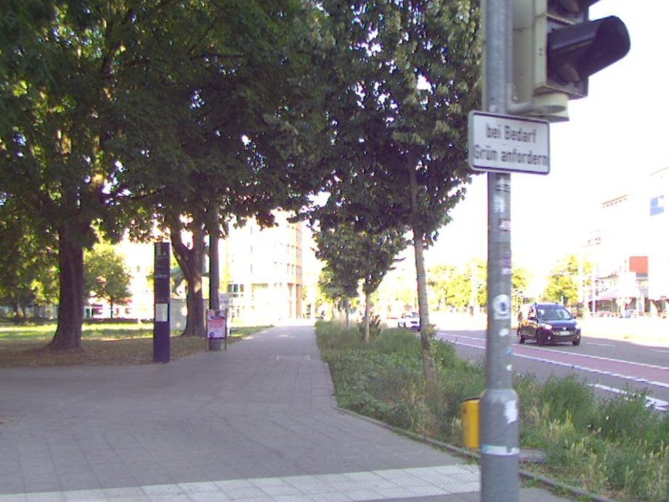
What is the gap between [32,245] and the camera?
93.6 ft

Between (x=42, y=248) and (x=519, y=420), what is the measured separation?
24.3 metres

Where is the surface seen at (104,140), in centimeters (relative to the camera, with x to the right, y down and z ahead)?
(-385, -177, 1286)

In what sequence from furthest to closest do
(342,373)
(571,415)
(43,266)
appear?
(43,266), (342,373), (571,415)

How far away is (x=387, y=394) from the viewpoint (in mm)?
11483

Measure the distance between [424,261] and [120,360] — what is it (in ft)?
29.2

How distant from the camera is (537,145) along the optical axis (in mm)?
3171

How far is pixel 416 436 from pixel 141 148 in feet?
24.6

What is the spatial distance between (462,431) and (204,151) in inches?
388

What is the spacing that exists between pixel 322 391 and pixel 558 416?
13.5 feet

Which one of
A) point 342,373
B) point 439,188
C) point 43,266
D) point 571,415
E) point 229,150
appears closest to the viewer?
point 571,415

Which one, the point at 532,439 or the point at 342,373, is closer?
the point at 532,439

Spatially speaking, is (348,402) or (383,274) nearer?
(348,402)

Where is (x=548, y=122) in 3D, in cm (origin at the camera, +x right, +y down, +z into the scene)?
(86, -50, 319)

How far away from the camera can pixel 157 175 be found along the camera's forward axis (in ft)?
43.3

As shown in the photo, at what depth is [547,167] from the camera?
10.4 feet

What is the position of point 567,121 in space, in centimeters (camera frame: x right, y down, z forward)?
(93, -49, 315)

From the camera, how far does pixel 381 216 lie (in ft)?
41.1

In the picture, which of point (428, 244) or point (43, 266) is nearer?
point (428, 244)

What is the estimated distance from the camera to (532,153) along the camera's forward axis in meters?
3.17

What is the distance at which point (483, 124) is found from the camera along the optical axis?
3.09 meters

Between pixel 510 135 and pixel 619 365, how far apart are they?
59.5ft

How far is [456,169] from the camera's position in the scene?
36.9 ft
